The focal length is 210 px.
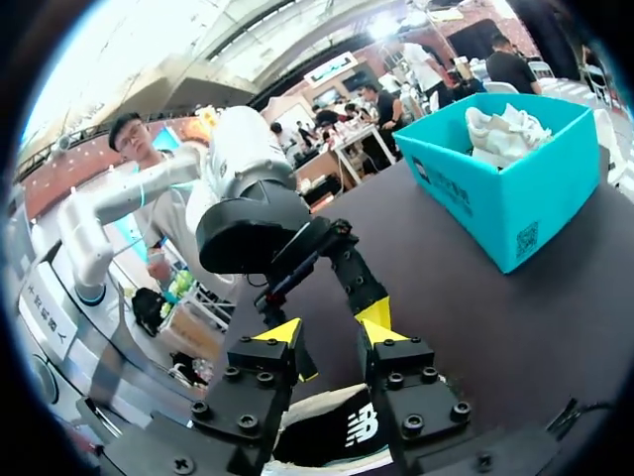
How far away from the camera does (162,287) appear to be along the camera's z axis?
153.5cm

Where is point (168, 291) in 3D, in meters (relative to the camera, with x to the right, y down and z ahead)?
(-1.579, 0.455, 1.536)

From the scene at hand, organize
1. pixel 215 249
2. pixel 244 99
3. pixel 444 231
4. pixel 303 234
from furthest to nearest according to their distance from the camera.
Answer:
pixel 244 99
pixel 444 231
pixel 303 234
pixel 215 249

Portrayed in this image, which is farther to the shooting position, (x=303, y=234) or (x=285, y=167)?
(x=285, y=167)

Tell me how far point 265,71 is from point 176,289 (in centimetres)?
700.3

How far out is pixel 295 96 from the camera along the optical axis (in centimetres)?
553.4

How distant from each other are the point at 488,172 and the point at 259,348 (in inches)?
8.60

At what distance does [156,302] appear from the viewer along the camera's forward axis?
1500 millimetres

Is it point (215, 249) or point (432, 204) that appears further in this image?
point (432, 204)

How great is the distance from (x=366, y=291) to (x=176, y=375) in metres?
2.290

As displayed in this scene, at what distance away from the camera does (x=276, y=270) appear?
193mm

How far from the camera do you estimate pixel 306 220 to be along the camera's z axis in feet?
0.634

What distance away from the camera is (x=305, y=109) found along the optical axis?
18.676 ft

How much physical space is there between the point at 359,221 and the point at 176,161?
57.6 centimetres

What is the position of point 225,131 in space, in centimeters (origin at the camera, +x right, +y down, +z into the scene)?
(-14.1, -15.0, 22.2)

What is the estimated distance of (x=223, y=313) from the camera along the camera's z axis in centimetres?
180.9

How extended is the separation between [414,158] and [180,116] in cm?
654.2

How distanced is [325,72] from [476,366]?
7406 millimetres

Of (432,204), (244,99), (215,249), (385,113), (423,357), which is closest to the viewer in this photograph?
(423,357)

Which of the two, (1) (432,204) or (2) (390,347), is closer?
(2) (390,347)

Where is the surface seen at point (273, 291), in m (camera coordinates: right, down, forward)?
(-0.059, 0.048, 0.203)

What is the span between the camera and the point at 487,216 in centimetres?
19.1

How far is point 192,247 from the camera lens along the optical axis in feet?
2.311
